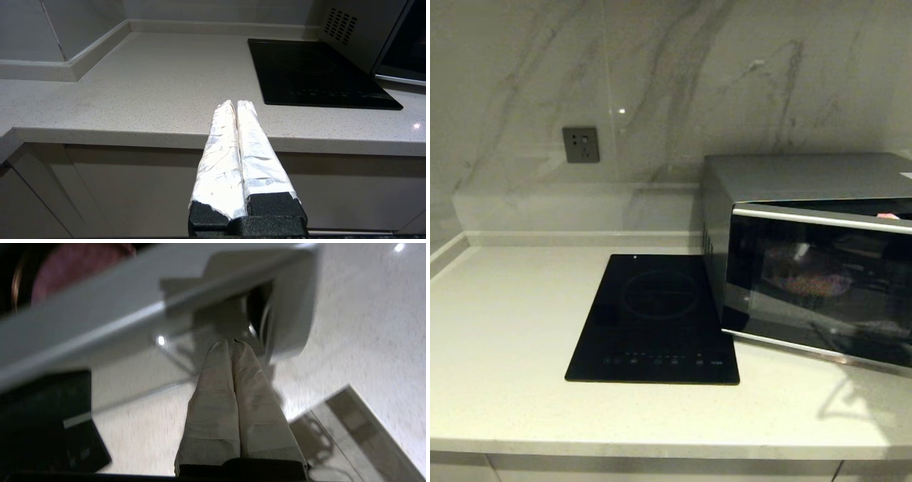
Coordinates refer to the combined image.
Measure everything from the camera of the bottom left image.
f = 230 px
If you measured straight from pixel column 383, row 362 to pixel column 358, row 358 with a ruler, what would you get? They're about 33 mm apart.
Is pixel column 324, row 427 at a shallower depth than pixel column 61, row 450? yes
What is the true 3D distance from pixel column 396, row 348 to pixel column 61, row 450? About 582 mm.
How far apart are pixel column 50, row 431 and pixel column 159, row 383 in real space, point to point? It comes to 233 mm.
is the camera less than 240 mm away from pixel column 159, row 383 no
